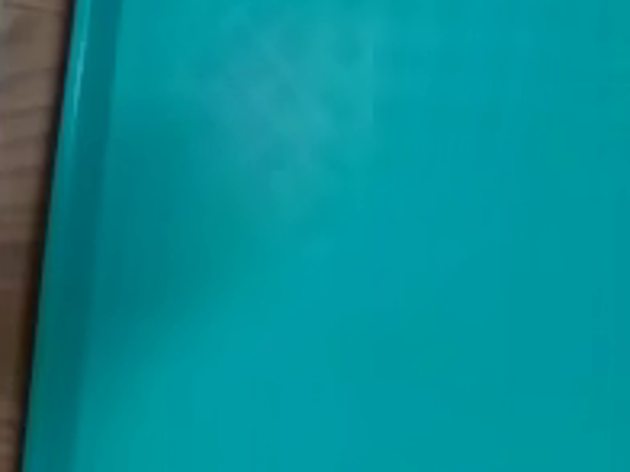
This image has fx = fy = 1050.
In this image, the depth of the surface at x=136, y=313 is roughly 0.34 meters.
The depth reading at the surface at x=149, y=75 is 0.33 meters.
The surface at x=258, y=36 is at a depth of 0.34 meters.
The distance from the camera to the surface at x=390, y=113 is 0.35 meters.
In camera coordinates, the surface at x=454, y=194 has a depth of 0.36 meters.
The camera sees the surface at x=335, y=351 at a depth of 0.36 meters.
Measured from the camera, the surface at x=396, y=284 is 0.36 meters away.
